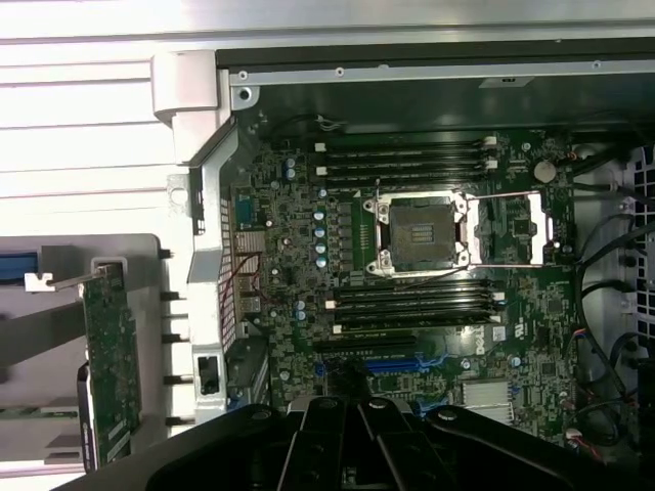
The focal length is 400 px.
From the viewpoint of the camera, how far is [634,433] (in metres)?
0.344

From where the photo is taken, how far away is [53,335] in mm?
314

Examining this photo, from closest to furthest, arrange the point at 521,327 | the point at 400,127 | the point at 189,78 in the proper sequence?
1. the point at 189,78
2. the point at 400,127
3. the point at 521,327

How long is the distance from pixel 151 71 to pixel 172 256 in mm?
200

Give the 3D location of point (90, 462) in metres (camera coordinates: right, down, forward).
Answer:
(-0.176, 0.159, 0.297)

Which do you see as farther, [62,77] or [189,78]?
[62,77]

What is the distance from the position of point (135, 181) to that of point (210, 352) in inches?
9.04

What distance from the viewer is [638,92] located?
0.278 m

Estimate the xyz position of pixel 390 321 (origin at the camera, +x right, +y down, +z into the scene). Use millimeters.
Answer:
(57, 64, 360)

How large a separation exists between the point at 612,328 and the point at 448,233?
193 millimetres

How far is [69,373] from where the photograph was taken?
36.8 centimetres

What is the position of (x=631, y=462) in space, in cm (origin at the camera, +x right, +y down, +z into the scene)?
(27.1, 18.9, 35.4)

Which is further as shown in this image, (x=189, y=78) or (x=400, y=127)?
(x=400, y=127)

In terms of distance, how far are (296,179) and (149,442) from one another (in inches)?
10.52

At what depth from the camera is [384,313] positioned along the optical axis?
36.0cm

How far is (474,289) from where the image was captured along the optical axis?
0.361 metres

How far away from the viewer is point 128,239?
0.366 m

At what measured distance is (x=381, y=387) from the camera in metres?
0.364

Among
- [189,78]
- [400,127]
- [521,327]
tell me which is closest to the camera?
[189,78]

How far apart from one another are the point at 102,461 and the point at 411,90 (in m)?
0.340

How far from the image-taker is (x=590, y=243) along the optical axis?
1.217 feet

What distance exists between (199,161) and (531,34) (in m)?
0.333

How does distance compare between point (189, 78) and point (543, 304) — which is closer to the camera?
point (189, 78)
